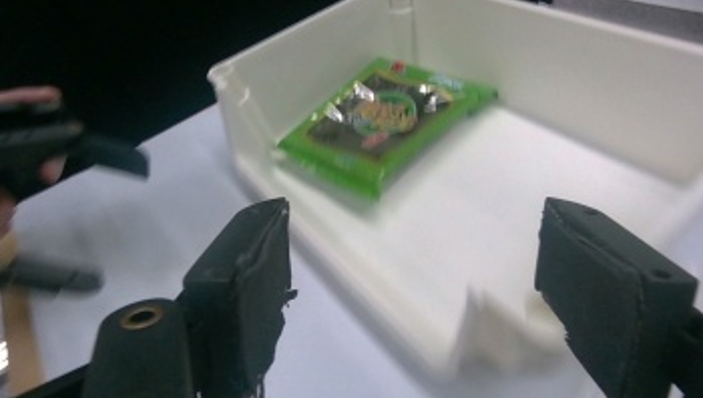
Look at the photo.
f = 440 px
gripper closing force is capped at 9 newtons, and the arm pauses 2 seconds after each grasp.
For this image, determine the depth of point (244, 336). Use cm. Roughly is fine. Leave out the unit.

7

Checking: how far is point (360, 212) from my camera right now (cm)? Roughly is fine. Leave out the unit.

30

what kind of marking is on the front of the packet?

it has a dark panel with a roundish, colourful logo, framed by a bright green border.

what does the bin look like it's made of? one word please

plastic

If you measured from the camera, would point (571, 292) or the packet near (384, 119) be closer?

point (571, 292)

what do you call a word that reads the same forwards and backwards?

a palindrome

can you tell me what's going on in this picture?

a gripper with dark jaws is held over a white bin that has a shiny green packet in its far corner, with another dark gripper-like thing and some fingers off to the left.

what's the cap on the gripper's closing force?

the closing force is capped at 9 newtons.

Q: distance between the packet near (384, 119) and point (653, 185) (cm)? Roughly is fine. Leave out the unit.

19

